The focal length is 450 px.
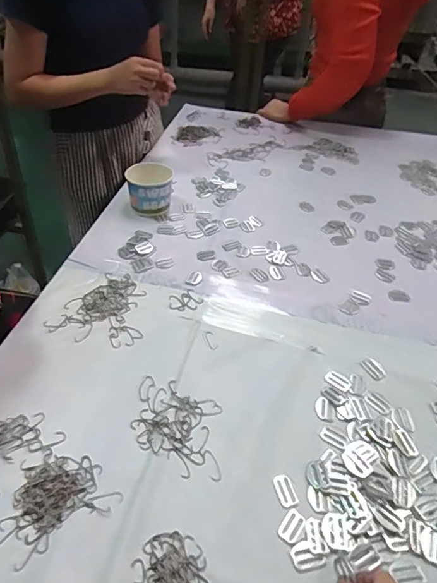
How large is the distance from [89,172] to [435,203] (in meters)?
0.803

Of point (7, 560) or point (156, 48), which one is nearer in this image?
point (7, 560)

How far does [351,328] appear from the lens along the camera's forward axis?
705 mm

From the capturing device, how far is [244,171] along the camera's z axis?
3.497ft

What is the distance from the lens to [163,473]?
0.518 meters

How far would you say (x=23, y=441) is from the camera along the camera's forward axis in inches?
20.87

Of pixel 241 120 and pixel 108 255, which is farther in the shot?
pixel 241 120

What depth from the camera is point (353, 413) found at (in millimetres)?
601

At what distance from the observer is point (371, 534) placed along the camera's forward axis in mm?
494

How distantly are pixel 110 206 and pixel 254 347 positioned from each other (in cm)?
44.8

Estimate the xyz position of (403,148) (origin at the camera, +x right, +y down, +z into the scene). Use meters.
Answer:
(0.491, -0.384, 1.211)

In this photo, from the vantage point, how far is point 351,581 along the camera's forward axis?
17.86 inches

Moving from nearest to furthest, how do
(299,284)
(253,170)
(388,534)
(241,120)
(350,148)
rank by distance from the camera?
1. (388,534)
2. (299,284)
3. (253,170)
4. (350,148)
5. (241,120)

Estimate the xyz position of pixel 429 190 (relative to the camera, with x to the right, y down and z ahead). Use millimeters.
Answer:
(476, -233, 1046)

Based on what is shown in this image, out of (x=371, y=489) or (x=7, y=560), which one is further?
(x=371, y=489)

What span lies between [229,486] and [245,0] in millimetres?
2262

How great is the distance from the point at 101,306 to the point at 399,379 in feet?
1.460

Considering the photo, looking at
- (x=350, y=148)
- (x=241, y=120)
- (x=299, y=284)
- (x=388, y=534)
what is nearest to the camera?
(x=388, y=534)

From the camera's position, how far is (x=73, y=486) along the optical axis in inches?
19.52

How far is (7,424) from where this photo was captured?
1.777 ft

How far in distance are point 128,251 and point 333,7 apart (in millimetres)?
793

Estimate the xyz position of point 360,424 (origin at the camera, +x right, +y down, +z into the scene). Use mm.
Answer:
(175, 164, 589)

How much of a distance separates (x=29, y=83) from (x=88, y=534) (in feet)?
2.855
